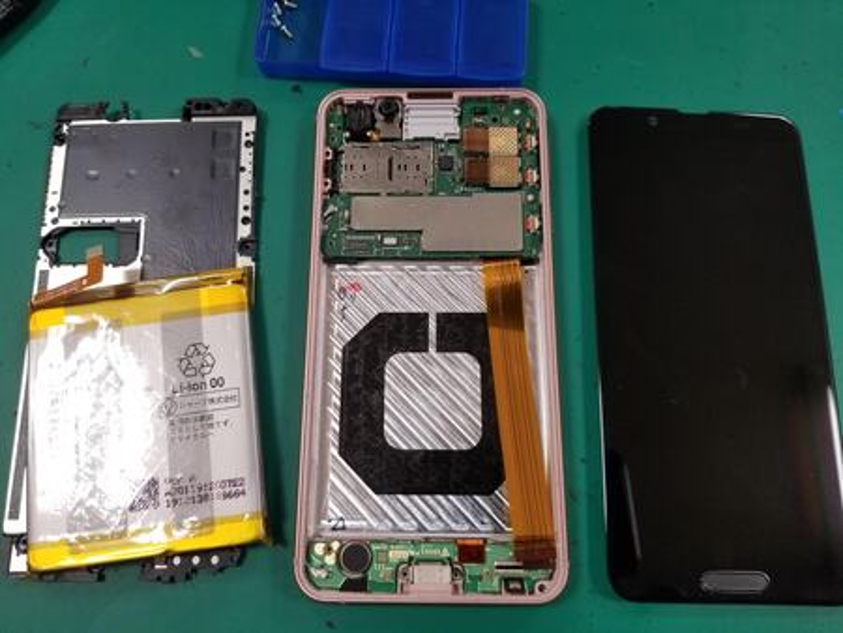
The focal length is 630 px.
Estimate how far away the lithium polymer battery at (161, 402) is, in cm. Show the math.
Edge pixels: (177, 278), (175, 554)
Actual size ≈ 8.1 cm
Size in pixels = sqrt((177 - 175)^2 + (554 - 278)^2) = 276 px
Distance = focal length * actual size / size in pixels = 630 * 8.1 / 276 = 18.5 cm
